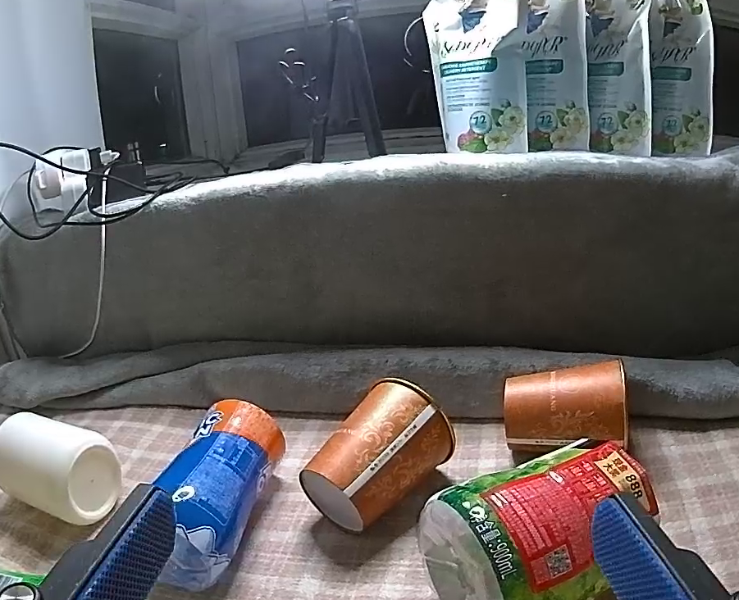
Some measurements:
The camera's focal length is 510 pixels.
**Question:** how far is it the white cup at (55, 466) to the tripod at (340, 6)
(Unit: inches)
**Answer:** The white cup at (55, 466) and the tripod at (340, 6) sit about 18.8 inches from each other.

**Question:** Checking: how far is the tripod at (340, 6) from my camera right now (inches)?
**Answer:** The depth of the tripod at (340, 6) is 17.8 inches.

**Question:** From where the camera stands, is the grey folded blanket at (377, 240) or the white cup at (55, 466) closer?
**Answer:** Of the grey folded blanket at (377, 240) and the white cup at (55, 466), the shallower in depth is the white cup.

**Question:** what depth is the spot at pixel (17, 392) at
(Unit: inches)
**Answer:** The scene depth at the spot at pixel (17, 392) is 18.5 inches.

**Question:** What distance is the spot at pixel (139, 421) from the camera at (inches)?
**Answer:** The spot at pixel (139, 421) lies at roughly 17.2 inches from the camera.

**Question:** Estimate the true distance between the spot at pixel (270, 100) and the grey folded blanket at (377, 240). (Unit: inches)
**Answer:** Between the spot at pixel (270, 100) and the grey folded blanket at (377, 240), the distance is 36.7 inches.

**Question:** Can you tell how far the spot at pixel (270, 100) is from the camera (inches)?
**Answer:** The spot at pixel (270, 100) lies at roughly 46.5 inches from the camera.

**Question:** What's the distance to the spot at pixel (513, 515) from the camera position (inches)?
**Answer:** The spot at pixel (513, 515) is at a depth of 7.3 inches.

